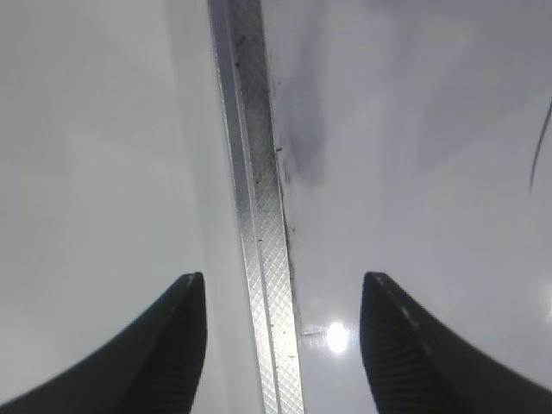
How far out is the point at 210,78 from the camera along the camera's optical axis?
0.15m

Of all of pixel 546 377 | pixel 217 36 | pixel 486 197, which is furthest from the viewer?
pixel 546 377

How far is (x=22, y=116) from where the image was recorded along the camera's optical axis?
15.0cm

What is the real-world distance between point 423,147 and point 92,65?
0.398ft

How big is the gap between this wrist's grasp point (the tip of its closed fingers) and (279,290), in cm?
5.1

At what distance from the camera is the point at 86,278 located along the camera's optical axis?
168mm

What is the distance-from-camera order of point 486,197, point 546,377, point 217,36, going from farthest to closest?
point 546,377
point 486,197
point 217,36

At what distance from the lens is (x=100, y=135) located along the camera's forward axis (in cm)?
15.4

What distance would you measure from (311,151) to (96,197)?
0.08 metres

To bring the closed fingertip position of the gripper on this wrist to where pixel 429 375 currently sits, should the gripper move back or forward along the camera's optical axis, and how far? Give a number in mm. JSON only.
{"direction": "back", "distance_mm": 45}

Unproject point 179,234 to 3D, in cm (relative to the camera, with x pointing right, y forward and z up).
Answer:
(-3.7, 16.5, -1.6)

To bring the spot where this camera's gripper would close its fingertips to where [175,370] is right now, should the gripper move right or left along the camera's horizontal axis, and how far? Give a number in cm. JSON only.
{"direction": "left", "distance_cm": 2.3}

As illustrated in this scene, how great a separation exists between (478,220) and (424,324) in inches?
3.70

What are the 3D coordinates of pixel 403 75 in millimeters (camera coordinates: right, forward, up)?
(45, 151, 42)

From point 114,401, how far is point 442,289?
0.479ft

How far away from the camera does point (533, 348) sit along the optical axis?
18.7cm

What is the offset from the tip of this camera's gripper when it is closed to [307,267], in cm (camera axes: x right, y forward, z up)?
(1.0, 4.9, 0.6)

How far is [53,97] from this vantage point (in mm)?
149

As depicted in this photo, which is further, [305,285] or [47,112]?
[305,285]

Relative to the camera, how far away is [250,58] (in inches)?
5.74

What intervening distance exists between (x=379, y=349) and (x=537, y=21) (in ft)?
0.42

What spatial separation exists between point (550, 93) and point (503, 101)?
0.059ft

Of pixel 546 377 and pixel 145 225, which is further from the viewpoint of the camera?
pixel 546 377

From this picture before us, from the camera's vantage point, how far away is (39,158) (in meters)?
0.15

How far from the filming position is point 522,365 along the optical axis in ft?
0.62

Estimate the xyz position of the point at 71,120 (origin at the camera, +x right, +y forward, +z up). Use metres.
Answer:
(-0.073, 0.152, 0.026)

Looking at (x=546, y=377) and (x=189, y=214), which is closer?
(x=189, y=214)
